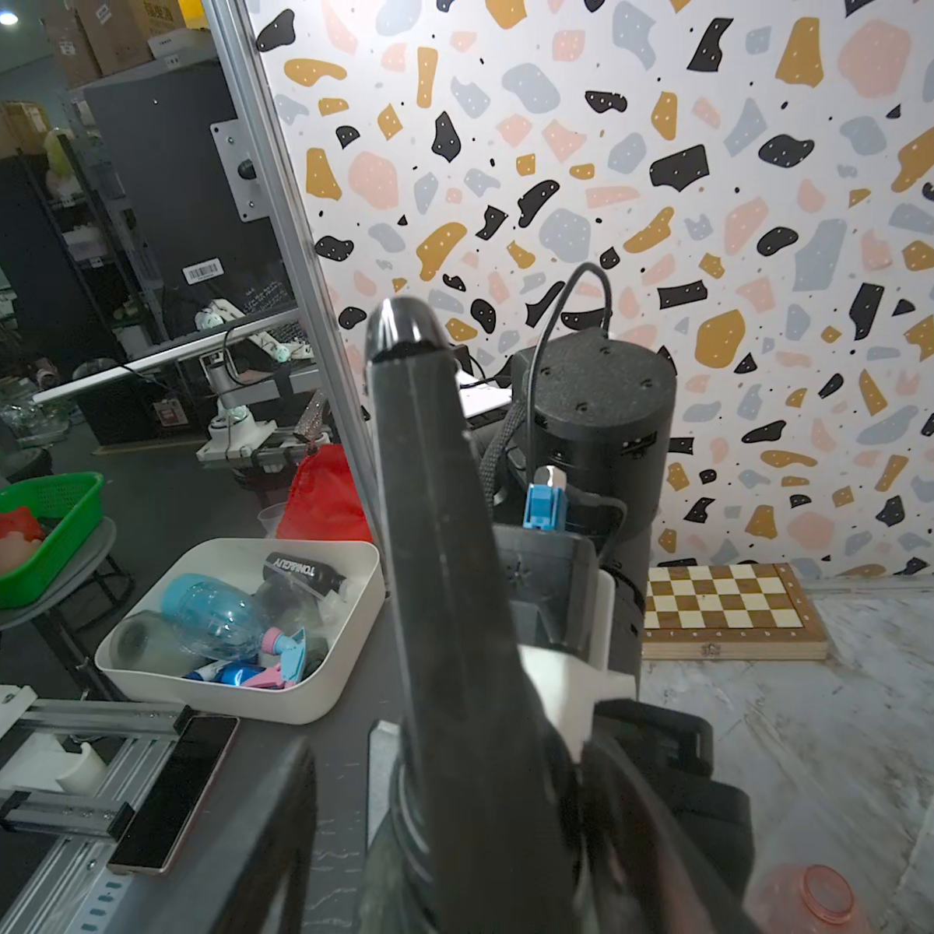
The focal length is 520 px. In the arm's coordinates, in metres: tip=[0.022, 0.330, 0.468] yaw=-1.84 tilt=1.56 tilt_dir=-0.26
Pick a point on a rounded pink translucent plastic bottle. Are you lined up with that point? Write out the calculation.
Rounded pink translucent plastic bottle: pixel (805, 897)
Going straight down, the gripper lands at: (452, 762)
Offset right in the picture: about 0.170 m
Offset up in the picture: about 0.117 m, ignoring height (the point only appears below the landing spot because of the viewpoint)
Picture right, in the arm's axes = (cos(yaw), sin(yaw)) = (cos(-1.84), sin(-1.84)) = (-0.266, -0.964)
Picture up, in the arm's axes = (-sin(yaw), cos(yaw)) = (0.964, -0.266)
Move = offset right * picture right + offset up * picture up = 0.170 * (-0.266, -0.964) + 0.117 * (0.964, -0.266) = (0.068, -0.195) m
New position = tip + move = (0.022, 0.330) + (0.068, -0.195) = (0.090, 0.135) m
Distance to move = sqrt(0.068^2 + (-0.195)^2) = 0.207 m
Lined up (within 0.02 m)? 0.207 >= 0.02, so no
